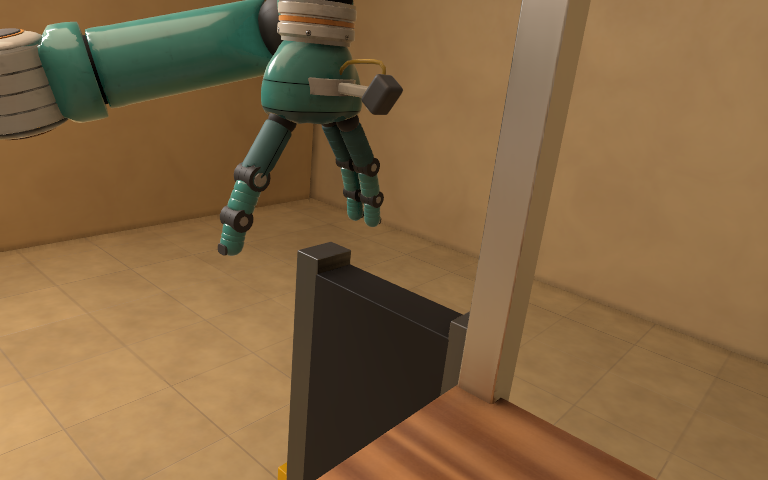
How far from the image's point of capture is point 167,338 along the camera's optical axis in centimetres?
211.3

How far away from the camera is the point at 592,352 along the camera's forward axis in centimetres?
233.9

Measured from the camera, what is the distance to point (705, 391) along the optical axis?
7.002ft

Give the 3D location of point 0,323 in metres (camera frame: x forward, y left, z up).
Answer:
(2.096, 1.463, -0.319)

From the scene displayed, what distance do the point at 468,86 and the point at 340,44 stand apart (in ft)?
9.286

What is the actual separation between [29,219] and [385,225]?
2.030 metres

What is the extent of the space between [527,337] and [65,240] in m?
2.413

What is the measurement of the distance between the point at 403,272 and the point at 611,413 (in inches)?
51.92

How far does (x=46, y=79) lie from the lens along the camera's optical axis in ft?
1.925

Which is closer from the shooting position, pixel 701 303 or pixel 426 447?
pixel 426 447

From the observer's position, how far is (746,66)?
2239 mm

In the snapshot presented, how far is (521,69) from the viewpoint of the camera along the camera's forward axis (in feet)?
1.304

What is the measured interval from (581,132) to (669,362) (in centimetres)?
115.1

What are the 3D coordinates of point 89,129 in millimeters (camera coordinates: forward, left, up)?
(2846, 1525, 572)

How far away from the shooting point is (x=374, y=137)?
3641 millimetres

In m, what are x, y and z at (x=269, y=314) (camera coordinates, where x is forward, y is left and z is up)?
(2.374, 0.495, -0.322)

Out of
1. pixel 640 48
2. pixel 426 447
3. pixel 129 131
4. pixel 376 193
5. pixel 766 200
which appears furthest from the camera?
pixel 129 131

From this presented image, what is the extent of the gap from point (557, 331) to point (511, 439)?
2.185m

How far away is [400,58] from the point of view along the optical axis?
3.379 meters

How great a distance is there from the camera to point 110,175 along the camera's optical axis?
2995 millimetres

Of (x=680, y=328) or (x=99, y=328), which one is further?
(x=680, y=328)

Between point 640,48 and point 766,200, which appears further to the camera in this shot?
point 640,48

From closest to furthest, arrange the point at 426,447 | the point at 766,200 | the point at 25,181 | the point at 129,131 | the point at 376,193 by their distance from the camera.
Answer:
1. the point at 426,447
2. the point at 376,193
3. the point at 766,200
4. the point at 25,181
5. the point at 129,131
